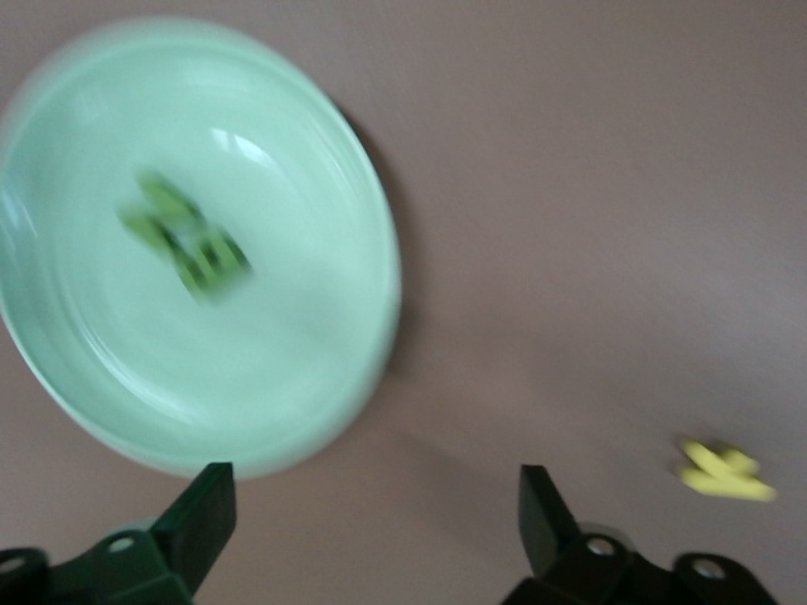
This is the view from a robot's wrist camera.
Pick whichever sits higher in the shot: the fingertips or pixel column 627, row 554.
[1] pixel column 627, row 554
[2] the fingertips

[2]

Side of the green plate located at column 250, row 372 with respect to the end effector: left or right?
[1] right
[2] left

[2]

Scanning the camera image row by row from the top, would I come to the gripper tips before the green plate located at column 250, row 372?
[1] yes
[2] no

[2]

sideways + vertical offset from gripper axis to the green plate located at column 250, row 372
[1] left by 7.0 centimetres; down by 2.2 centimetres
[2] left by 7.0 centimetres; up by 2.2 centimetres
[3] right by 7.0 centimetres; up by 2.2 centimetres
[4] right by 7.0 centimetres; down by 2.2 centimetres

[2]

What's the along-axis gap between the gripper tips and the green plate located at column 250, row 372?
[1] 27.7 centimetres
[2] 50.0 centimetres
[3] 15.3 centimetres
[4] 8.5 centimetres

[4]

